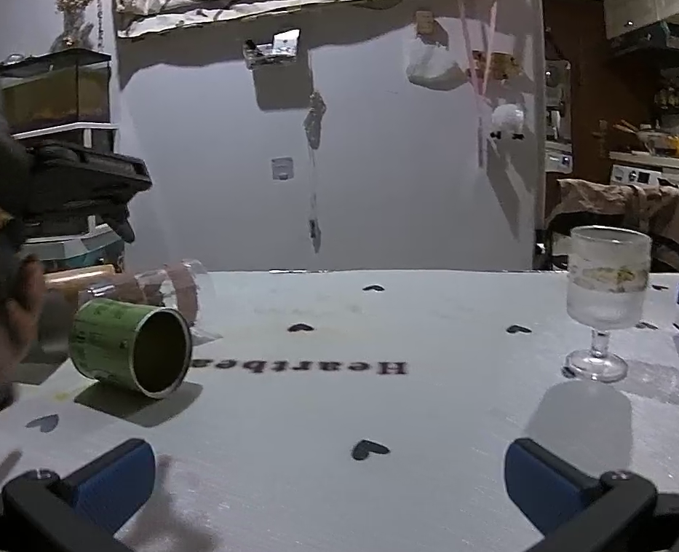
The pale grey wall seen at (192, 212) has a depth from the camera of 142.4 centimetres.
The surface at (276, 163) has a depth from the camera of 137.7 centimetres.
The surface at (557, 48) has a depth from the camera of 311.8 centimetres.
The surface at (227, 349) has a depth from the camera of 52.4 centimetres.
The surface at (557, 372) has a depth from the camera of 44.2 centimetres.
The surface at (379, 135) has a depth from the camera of 133.6 centimetres.
